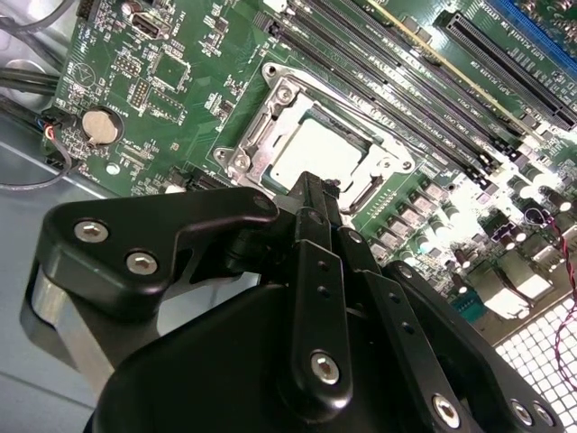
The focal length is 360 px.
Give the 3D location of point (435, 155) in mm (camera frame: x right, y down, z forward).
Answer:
(86, -34, 206)

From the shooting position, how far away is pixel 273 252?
113 millimetres

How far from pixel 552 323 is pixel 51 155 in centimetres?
31.2

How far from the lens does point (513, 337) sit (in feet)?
0.729

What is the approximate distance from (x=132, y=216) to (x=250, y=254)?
0.039 metres

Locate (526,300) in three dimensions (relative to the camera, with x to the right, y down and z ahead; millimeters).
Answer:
(150, 54, 220)

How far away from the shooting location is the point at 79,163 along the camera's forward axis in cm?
21.8

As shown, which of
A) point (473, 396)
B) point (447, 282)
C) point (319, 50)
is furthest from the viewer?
point (447, 282)

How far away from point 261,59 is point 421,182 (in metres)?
0.117

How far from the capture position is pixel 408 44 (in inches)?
6.90

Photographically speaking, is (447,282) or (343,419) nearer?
(343,419)

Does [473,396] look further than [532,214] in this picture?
No

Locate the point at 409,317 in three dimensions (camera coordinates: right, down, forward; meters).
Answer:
(0.031, 0.026, 0.090)

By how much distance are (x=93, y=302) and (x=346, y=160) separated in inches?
6.26

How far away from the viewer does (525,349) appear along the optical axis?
0.698 feet

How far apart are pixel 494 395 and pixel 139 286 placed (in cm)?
8.1

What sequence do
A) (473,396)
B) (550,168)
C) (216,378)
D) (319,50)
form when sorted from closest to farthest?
(216,378), (473,396), (319,50), (550,168)

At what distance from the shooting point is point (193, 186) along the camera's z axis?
21.0cm

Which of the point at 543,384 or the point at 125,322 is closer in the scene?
the point at 125,322

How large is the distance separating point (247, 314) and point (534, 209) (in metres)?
0.205

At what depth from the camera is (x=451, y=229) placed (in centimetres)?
23.0

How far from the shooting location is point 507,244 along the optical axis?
220 millimetres

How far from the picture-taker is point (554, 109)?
181 mm
